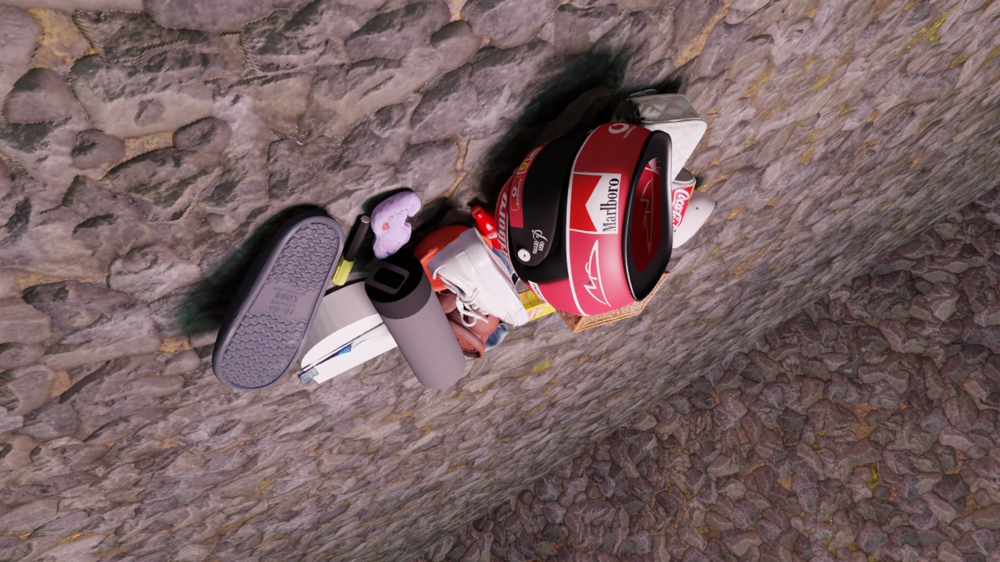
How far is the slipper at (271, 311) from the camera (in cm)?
89.8
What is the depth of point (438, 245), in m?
1.02
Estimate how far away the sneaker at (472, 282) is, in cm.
104.0
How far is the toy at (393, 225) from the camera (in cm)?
92.9
